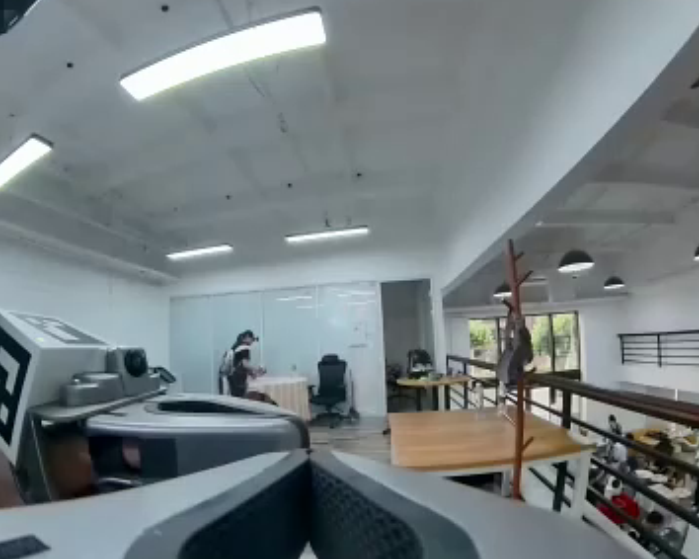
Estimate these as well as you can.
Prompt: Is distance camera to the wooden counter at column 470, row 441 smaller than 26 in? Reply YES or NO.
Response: NO

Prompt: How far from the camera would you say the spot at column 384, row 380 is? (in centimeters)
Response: It's about 482.2 cm away.

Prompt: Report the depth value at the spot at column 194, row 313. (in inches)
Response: It's 207.5 in away.

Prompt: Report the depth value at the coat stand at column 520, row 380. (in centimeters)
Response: The camera is 108.1 cm from the coat stand at column 520, row 380.

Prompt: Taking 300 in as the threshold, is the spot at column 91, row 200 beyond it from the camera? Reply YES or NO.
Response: NO

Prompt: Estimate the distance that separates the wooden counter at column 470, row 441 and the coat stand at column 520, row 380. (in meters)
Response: About 0.569 m.

